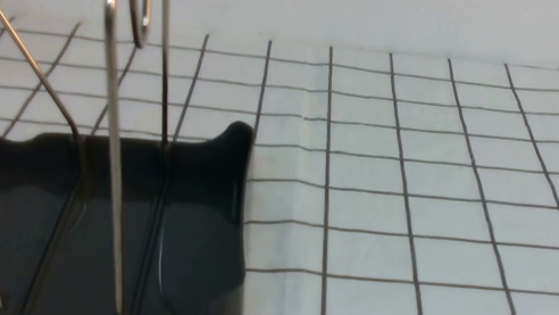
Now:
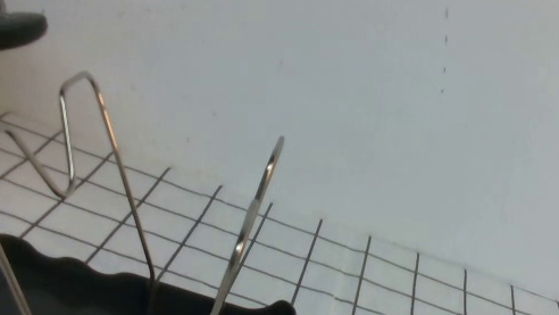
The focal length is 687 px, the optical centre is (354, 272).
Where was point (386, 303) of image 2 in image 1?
[365, 111]
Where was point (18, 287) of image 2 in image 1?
out of view
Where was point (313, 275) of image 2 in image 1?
[273, 100]
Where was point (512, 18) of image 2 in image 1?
out of view
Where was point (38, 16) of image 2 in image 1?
out of view
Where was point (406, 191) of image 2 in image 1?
out of view
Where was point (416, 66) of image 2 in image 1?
out of view
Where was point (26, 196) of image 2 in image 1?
out of view
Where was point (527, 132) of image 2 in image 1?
out of view
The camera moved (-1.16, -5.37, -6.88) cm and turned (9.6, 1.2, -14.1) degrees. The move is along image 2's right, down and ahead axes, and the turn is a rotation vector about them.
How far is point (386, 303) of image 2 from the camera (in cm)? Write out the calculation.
Same point in image 1: (365, 111)
Lens distortion: small
With the camera's turn undone = (365, 111) rotated by (-9.6, -1.2, 14.1) degrees = (375, 233)
Disparity in y = 233 - 303 = -70 px
Pixels from centre = 233 - 272 = -39 px
Depth = (focal length × move down - pixels from centre × move ahead) / disparity = (687 × (-5.37) - (-39) × (-6.88)) / (-70) = (-3689.19 - 268.32) / (-70) = -3957.51 / (-70) = 56.5 cm
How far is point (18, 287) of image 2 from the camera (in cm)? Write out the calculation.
Same point in image 1: out of view, so can't triangulate
Depth by eye ≈ 44.1 cm
